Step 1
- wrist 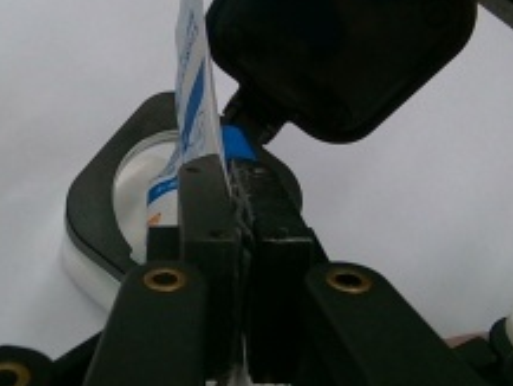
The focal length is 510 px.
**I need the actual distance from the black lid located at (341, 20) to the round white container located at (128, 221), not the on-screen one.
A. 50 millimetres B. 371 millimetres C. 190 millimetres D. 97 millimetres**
D.

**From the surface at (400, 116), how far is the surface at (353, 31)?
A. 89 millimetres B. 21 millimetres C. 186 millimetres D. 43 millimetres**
C.

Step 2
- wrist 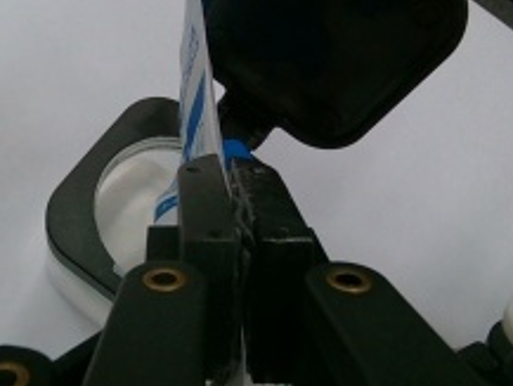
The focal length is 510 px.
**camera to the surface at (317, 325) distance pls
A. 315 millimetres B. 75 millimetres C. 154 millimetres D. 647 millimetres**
B.

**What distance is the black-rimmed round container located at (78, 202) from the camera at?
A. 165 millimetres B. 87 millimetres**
A.

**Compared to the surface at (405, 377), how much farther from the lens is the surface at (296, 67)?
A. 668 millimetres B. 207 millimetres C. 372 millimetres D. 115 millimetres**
D.

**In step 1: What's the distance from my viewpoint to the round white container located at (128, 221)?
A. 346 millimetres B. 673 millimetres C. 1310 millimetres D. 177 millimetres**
D.

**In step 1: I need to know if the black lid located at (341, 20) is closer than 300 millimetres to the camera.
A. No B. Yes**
B.

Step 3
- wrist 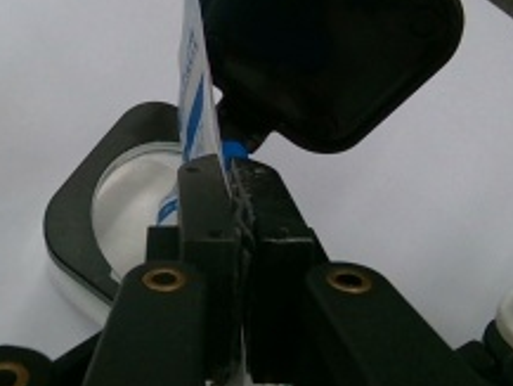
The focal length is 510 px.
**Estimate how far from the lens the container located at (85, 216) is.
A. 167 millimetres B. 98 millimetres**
A.

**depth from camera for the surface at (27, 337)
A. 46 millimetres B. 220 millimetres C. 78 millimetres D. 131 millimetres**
B.

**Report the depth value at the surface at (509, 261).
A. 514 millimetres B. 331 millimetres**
B.

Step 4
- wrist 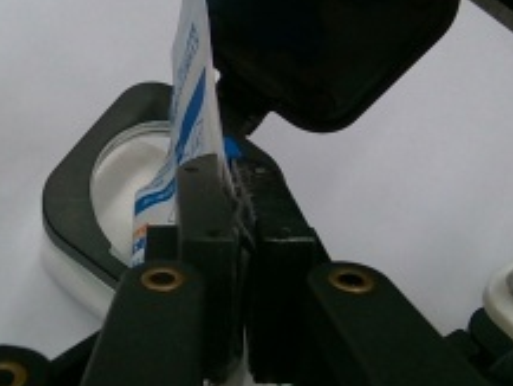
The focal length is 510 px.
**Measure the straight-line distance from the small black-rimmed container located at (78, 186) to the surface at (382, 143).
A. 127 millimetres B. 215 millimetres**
B.

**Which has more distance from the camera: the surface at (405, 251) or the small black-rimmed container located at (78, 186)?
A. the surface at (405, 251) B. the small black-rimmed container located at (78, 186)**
A.

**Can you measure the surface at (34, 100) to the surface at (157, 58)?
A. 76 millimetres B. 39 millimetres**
A.

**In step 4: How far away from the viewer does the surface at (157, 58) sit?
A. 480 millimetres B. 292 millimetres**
B.

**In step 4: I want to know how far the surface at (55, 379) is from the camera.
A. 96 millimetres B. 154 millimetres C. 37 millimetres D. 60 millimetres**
D.

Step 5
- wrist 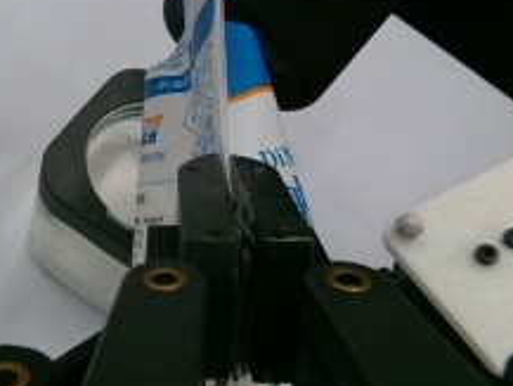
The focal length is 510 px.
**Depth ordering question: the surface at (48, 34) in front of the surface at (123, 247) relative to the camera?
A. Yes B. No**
B.

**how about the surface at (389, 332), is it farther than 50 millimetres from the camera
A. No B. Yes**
B.

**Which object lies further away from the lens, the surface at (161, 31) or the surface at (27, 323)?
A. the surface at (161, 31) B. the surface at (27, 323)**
A.

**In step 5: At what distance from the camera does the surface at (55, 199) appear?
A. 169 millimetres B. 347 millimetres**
A.

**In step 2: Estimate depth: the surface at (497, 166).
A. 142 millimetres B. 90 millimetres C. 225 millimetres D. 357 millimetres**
D.

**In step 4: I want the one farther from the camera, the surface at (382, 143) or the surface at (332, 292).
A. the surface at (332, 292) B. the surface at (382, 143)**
B.

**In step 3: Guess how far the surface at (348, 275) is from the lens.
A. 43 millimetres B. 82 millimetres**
B.

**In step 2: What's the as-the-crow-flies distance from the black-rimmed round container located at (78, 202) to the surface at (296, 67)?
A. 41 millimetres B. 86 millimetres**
B.

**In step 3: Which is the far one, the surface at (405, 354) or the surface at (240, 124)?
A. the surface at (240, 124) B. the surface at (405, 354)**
A.

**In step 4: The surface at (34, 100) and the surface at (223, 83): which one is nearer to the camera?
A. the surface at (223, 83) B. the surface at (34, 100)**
A.

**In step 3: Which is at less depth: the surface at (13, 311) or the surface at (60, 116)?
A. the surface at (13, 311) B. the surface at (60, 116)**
A.

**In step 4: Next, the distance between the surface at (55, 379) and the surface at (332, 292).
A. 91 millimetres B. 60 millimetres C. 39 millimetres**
C.

